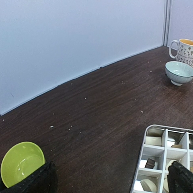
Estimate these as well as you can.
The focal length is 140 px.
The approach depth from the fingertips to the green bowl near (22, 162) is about 9.7 centimetres.
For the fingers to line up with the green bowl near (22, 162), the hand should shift 20.8 centimetres to the left.
